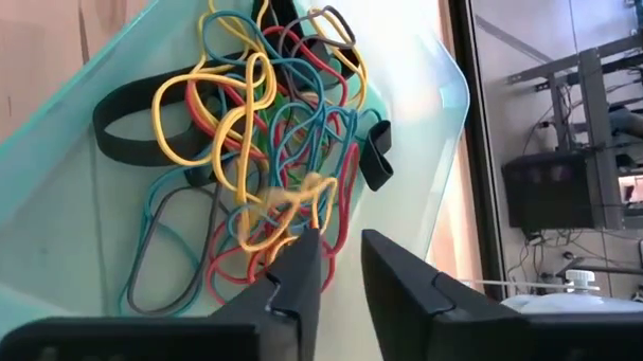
How far is it from the fingertips to the mint-green bin at (x=61, y=196)? In cm, please. Roughly is fine. Tell me briefly.
Answer: I estimate 13 centimeters.
